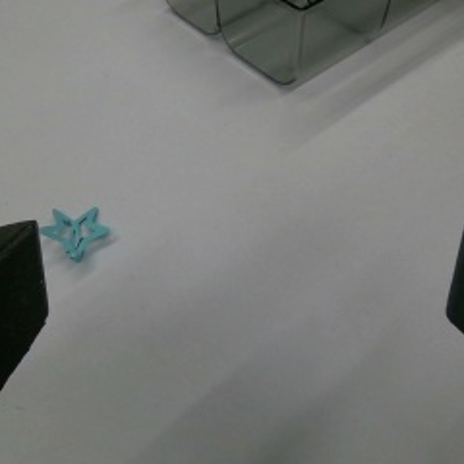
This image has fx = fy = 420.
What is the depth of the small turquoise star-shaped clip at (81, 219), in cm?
17.0
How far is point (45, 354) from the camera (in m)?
0.150
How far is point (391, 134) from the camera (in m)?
0.192
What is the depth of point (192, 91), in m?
0.219
